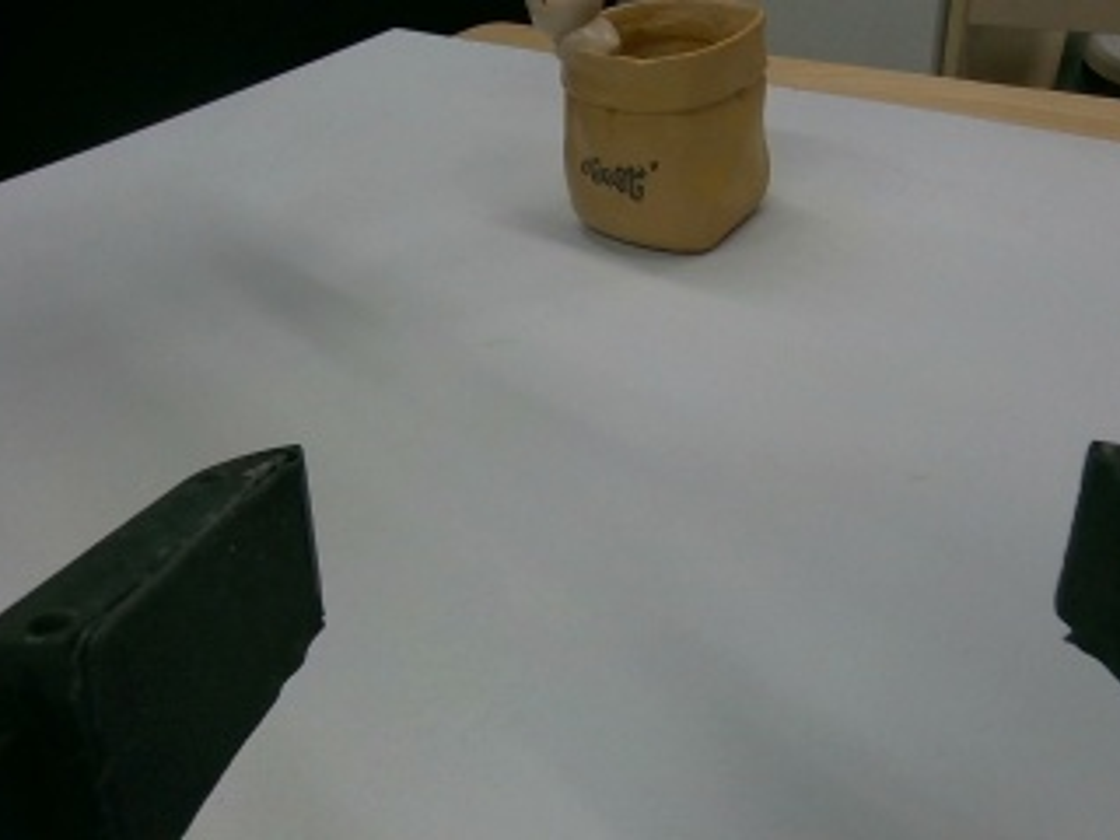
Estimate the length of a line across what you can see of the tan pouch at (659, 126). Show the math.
Physical size ≈ 7.5 cm
Endpoints: (565, 126), (761, 126)
Size in pixels = 761 - 565 = 196 px
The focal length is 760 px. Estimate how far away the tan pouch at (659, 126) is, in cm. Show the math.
Distance = focal length × physical size / size in pixels = 760 × 7.5 / 196 = 29.1 cm
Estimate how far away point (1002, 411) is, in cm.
21.5
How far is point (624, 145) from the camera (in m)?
0.281
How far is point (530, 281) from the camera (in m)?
0.308
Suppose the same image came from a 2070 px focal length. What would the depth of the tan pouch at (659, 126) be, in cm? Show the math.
Distance = focal length × physical size / size in pixels = 2070 × 7.5 / 196 = 79.2 cm
